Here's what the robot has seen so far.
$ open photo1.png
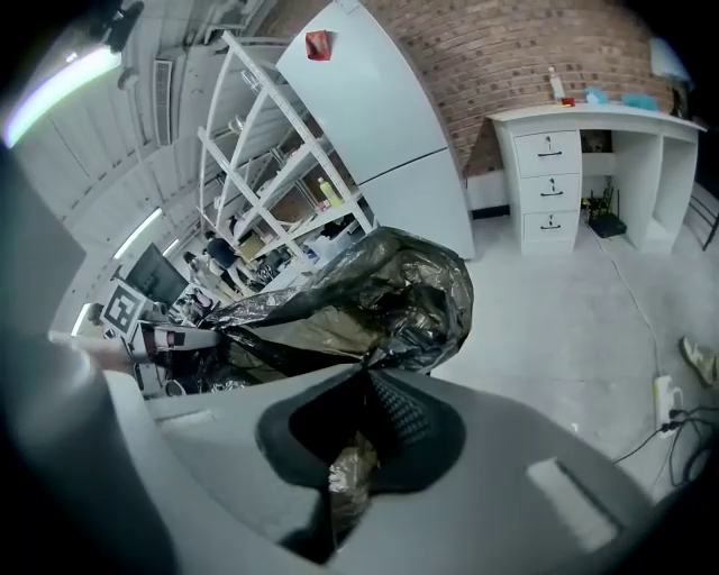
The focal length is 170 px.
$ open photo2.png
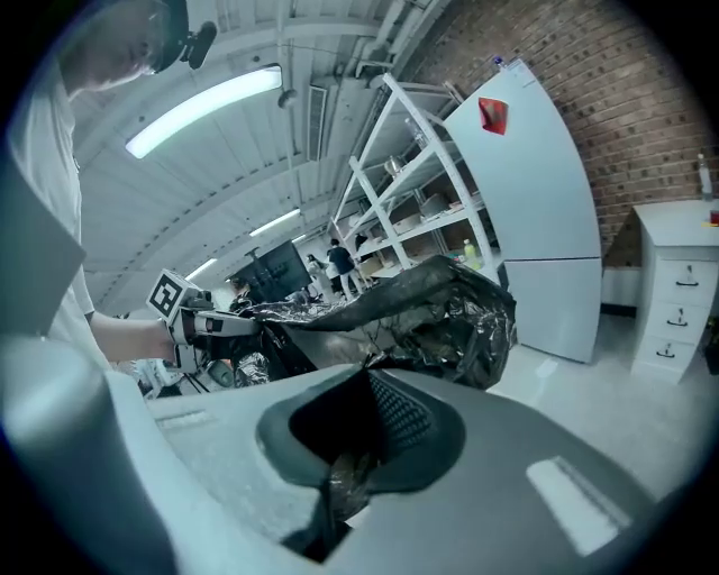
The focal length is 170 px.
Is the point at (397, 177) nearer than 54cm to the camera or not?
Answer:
Nope
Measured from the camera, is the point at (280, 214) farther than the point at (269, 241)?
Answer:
Nope
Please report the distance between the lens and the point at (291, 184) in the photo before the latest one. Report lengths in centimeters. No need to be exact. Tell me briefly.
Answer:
185cm.
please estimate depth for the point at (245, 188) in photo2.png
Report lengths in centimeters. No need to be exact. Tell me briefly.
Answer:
That's 220cm.
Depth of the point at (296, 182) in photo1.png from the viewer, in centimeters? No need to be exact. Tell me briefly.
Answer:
About 182cm.
